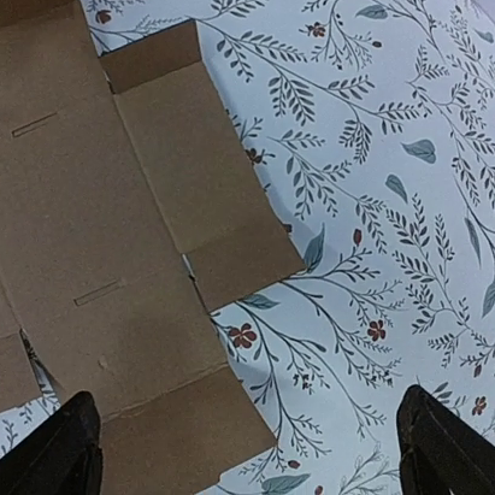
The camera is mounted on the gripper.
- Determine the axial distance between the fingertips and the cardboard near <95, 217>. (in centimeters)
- Looks like 13.5 cm.
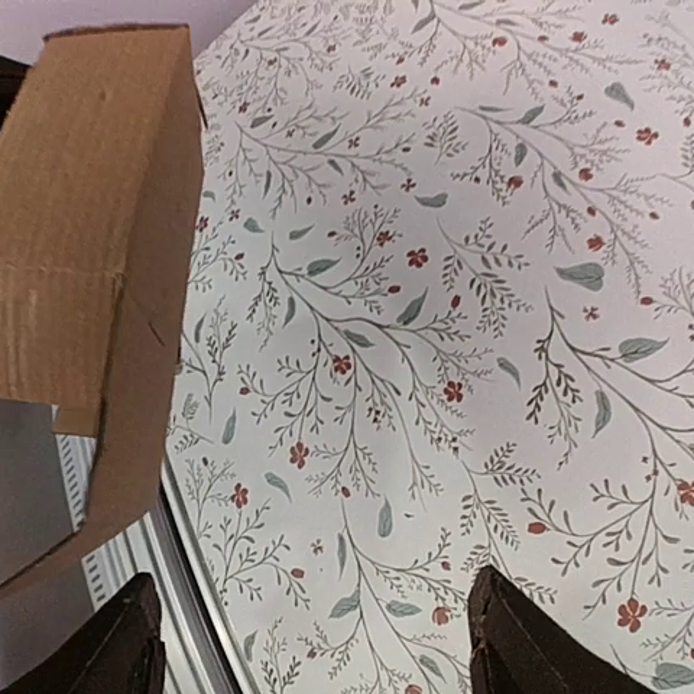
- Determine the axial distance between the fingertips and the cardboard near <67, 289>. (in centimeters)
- Looks like 5.7 cm.
